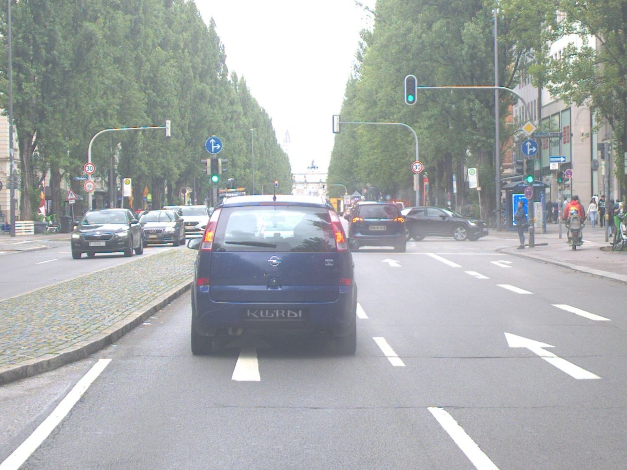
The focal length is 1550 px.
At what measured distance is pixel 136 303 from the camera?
70.5 feet

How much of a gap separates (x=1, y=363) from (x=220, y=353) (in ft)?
7.49

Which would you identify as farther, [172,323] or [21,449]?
[172,323]

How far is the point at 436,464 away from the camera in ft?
30.4

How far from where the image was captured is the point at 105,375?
1398 cm

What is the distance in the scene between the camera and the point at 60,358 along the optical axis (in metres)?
14.1

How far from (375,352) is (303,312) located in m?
1.69

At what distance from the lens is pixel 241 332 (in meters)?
14.8

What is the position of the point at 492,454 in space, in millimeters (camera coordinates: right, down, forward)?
(1098, 1334, 9483)

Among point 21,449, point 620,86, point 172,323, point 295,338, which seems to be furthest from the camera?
point 620,86

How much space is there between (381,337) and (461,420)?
679 cm

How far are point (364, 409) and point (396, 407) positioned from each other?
0.43 m

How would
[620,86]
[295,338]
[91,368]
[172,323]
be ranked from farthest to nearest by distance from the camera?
[620,86], [172,323], [295,338], [91,368]

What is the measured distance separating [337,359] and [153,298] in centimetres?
775

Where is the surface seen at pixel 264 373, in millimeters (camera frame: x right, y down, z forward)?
(-450, 1258, 14162)

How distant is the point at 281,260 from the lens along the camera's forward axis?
1473cm

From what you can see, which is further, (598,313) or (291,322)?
(598,313)

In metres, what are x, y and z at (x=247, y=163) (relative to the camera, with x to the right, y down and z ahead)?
(-2.31, -2.49, 54.59)

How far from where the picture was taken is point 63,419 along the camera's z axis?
36.6 ft

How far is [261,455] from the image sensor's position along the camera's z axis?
959 cm

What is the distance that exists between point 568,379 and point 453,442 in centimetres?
393

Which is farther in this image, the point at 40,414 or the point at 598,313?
the point at 598,313

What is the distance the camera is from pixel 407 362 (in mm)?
15131
